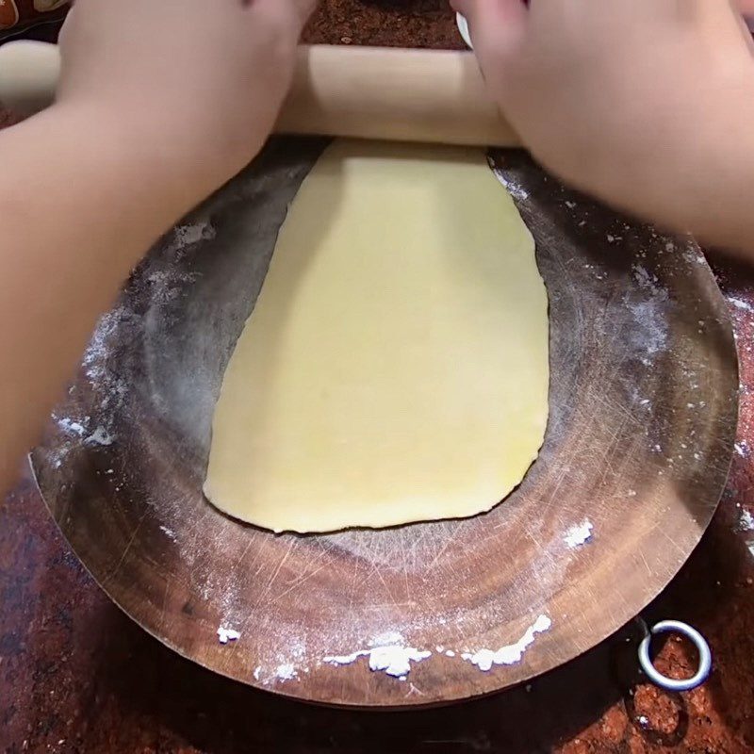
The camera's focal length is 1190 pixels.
Tell me how wide the pale yellow dough @ [385, 351] is. A rough figure will do. Answer in a sentence.

I'd estimate 20 centimetres.

The pale yellow dough @ [385, 351] is how far from the camera? A rough figure will do. Answer in a sentence.

That's 58 centimetres.

